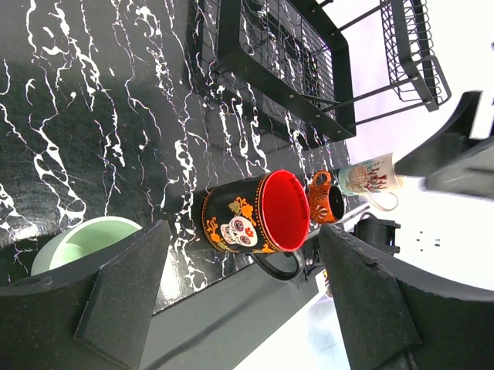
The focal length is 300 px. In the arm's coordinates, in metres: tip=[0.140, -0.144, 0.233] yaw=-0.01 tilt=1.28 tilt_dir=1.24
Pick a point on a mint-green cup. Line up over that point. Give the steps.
Mint-green cup: pixel (95, 234)
Going straight down, the gripper lands at: (79, 247)
Gap right in the image ~ -0.006 m, ignoring height (the point only appears right of the landing spot because of the viewpoint)
Gap up in the image ~ 0.008 m
Image right, in the arm's axes = (cos(yaw), sin(yaw)) = (cos(-0.01), sin(-0.01)) = (1.000, -0.010)
Image up, in the arm's axes = (-sin(yaw), cos(yaw)) = (0.010, 1.000)
Move = gap right * image right + gap up * image up = -0.006 * (1.000, -0.010) + 0.008 * (0.010, 1.000) = (-0.006, 0.008) m
Goal = tip + move = (0.140, -0.144) + (-0.006, 0.008) = (0.134, -0.136) m
Length of the move = sqrt((-0.006)**2 + 0.008**2) = 0.010 m
Lined up before the move (within 0.02 m)? 0.010 < 0.02, so yes
